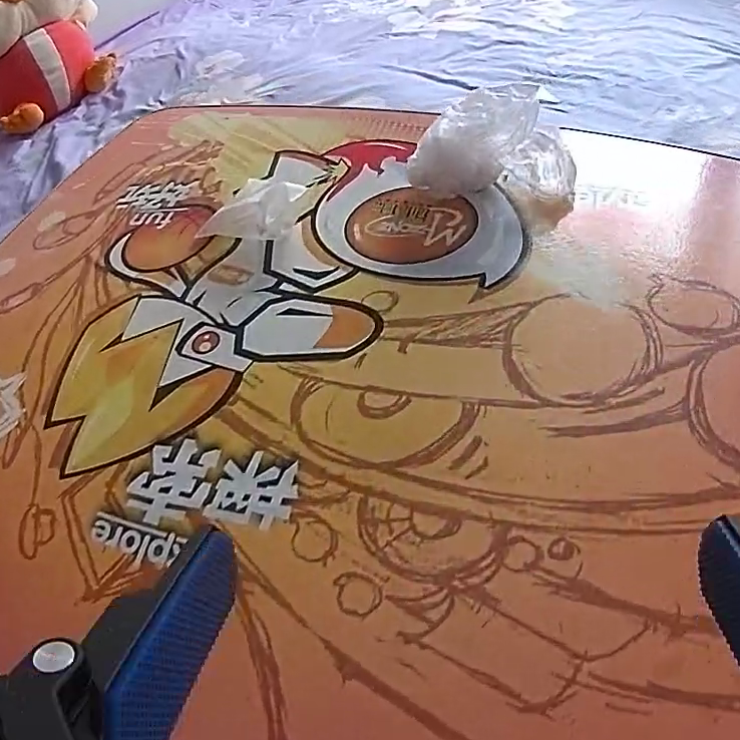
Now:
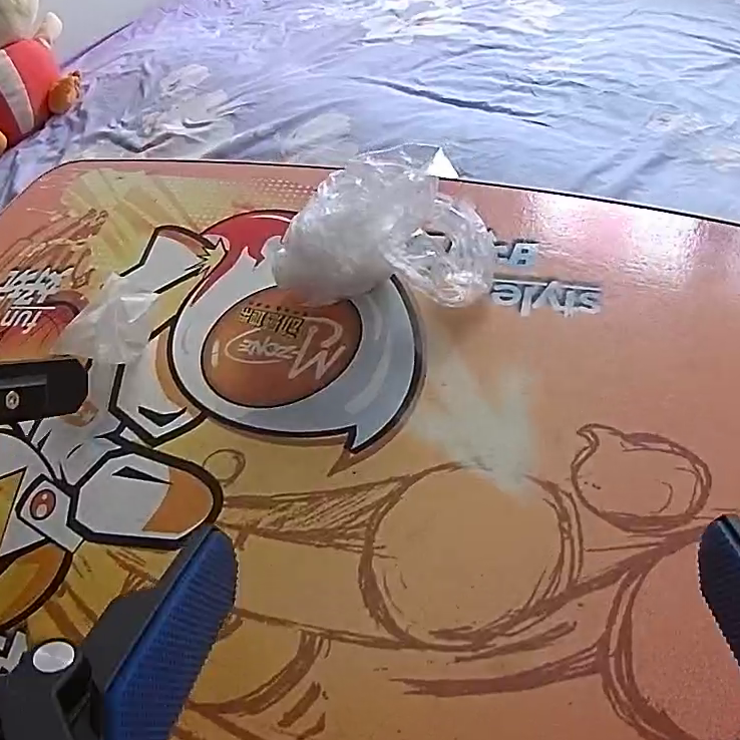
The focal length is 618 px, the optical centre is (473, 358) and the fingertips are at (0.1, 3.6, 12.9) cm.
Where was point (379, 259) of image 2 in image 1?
[495, 162]
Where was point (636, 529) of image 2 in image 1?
[697, 335]
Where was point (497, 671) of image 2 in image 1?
[614, 419]
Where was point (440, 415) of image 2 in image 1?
[548, 266]
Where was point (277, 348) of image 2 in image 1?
[410, 227]
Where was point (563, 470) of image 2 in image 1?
[641, 299]
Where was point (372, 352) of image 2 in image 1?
[489, 228]
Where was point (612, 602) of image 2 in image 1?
[687, 376]
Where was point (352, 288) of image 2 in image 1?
[472, 184]
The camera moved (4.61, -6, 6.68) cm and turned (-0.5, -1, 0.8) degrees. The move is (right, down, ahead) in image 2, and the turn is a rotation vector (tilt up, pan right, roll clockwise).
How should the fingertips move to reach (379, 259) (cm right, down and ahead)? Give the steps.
In image 1: (495, 162)
Lens distortion: small
Without the rotation = (495, 162) rotated by (0.5, 1, -0.8) degrees = (503, 156)
Parallax in x = 503 - 379 = 124 px
Pixels from centre = 503 - 473 = 30 px
Depth = (focal length * move right - pixels from centre * move ahead) / parallax = (618 * 4.61 - 30 * 6.68) / 124 = (2848.98 - 200.4) / 124 = 2648.58 / 124 = 21.4 cm
Right of the camera = (x - centre x) * depth / focal length = (379 - 473) * 21.4 / 618 = -3.3 cm
Down from the camera = (y - centre y) * depth / focal length = (259 - 358) * 21.4 / 618 = -3.4 cm
Offset = (right, down, depth) - fingertips = (-3.3, -3.4, 21.4) - (0.1, 3.6, 12.9) = (-3.4, -7.0, 8.5) cm
Would closing now pinch that exact spot? no
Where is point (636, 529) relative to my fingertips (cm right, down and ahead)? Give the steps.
In image 1: (697, 335)
Lens distortion: small
Without the rotation = (697, 335) rotated by (0.5, 1, -0.8) degrees = (709, 326)
Parallax in y = 326 - 529 = -203 px
Pixels from centre = 326 - 358 = -32 px
Depth = (focal length * move down - pixels from centre * move ahead) / parallax = (618 * (-6) - (-32) * 6.68) / (-203) = (-3708 - (-213.76)) / (-203) = -3494.24 / (-203) = 17.2 cm
Right of the camera ~ 4.8 cm
Down from the camera ~ 5.0 cm
Offset = (right, down, depth) - fingertips = (4.8, 5.0, 17.2) - (0.1, 3.6, 12.9) = (4.7, 1.4, 4.3) cm
Would closing now pinch that exact spot? no
